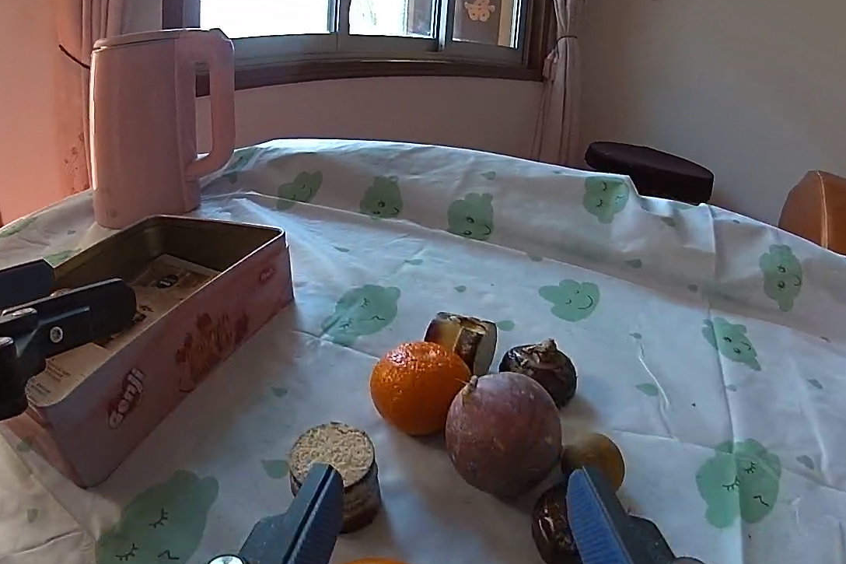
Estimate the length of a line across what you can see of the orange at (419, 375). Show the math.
Real span ≈ 4.1 cm
Endpoints: (393, 425), (436, 345)
Span in the image = √((436 - 393)² + (425 - 345)²) = 91 px
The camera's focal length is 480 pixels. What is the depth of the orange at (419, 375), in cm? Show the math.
Distance from the camera = focal length × real span / span in the image = 480 × 4.1 / 91 = 21.6 cm
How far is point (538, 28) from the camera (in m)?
1.921
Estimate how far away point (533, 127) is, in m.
2.191
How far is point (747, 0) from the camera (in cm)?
149.1
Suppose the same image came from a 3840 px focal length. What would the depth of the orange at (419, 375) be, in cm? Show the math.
Distance from the camera = focal length × real span / span in the image = 3840 × 4.1 / 91 = 173.0 cm
